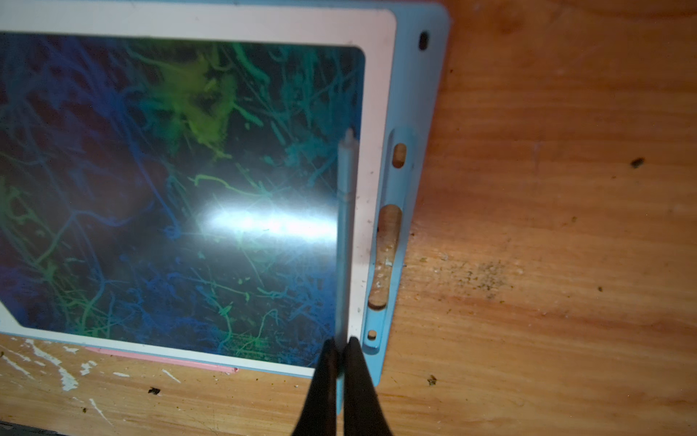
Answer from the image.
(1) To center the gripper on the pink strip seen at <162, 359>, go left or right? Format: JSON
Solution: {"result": "left"}
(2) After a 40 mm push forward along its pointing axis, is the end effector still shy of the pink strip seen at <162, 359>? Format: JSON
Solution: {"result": true}
